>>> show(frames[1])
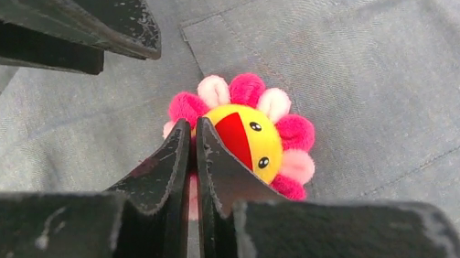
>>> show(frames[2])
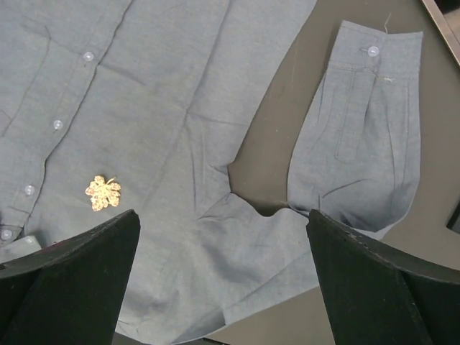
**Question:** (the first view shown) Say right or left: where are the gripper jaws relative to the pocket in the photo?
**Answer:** Left.

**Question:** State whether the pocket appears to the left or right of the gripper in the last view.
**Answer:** Left.

